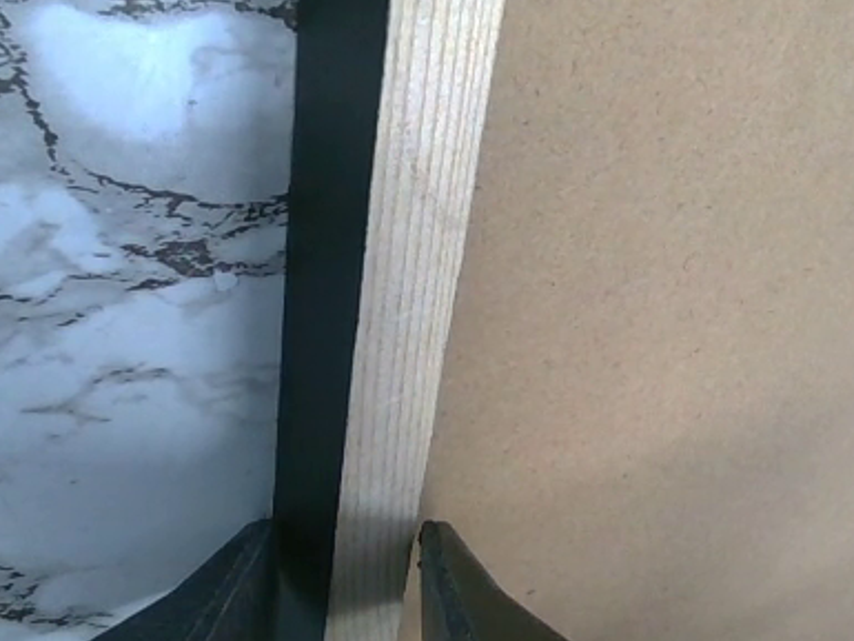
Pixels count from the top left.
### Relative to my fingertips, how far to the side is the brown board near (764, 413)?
3.7 inches to the right

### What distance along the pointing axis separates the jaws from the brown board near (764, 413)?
2.0 inches

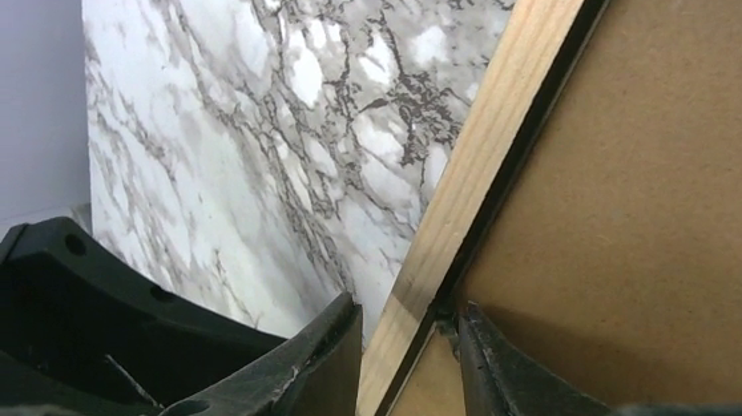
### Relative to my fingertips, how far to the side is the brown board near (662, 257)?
2.1 inches to the right

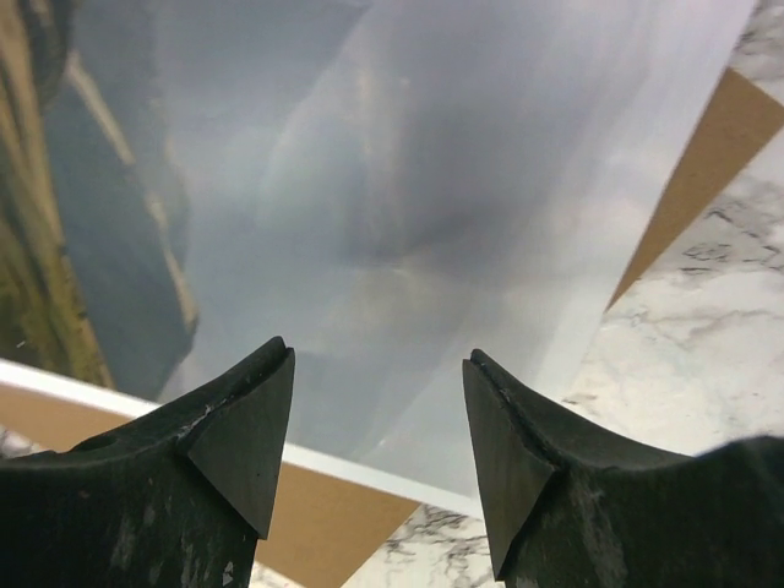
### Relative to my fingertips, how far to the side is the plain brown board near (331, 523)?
1.1 inches to the left

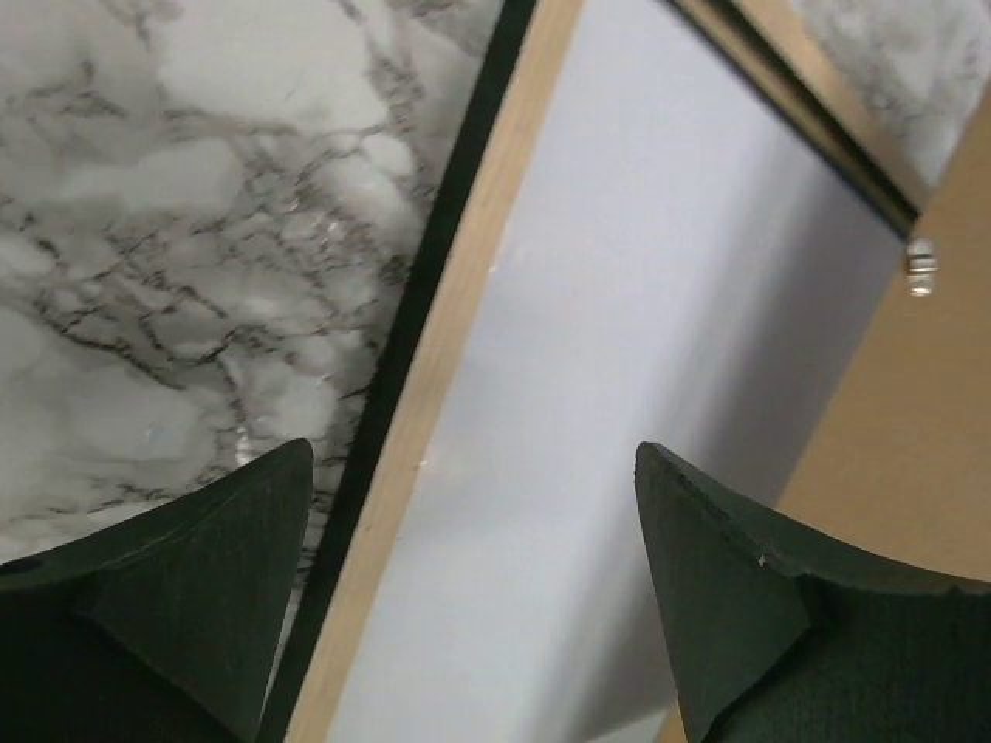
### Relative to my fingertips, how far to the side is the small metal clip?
6.9 inches to the right

